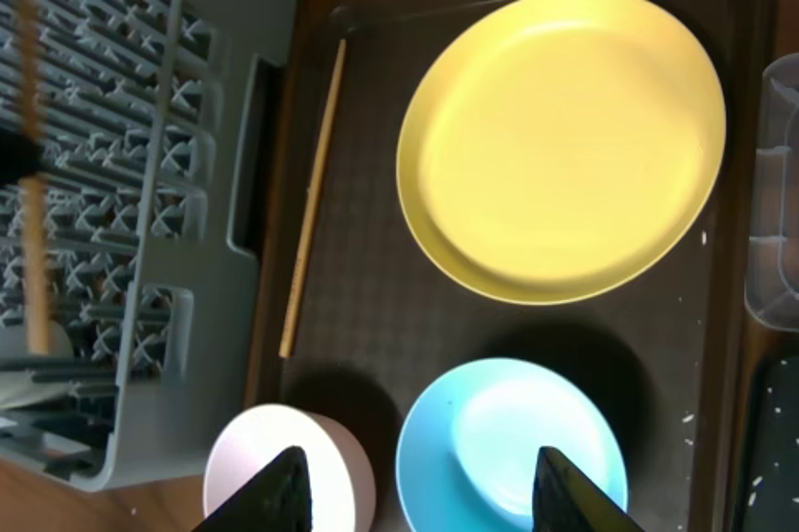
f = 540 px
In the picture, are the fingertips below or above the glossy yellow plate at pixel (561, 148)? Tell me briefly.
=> The fingertips appear below the glossy yellow plate at pixel (561, 148) in the picture.
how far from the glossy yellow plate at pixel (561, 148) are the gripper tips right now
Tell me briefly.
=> 27.0cm.
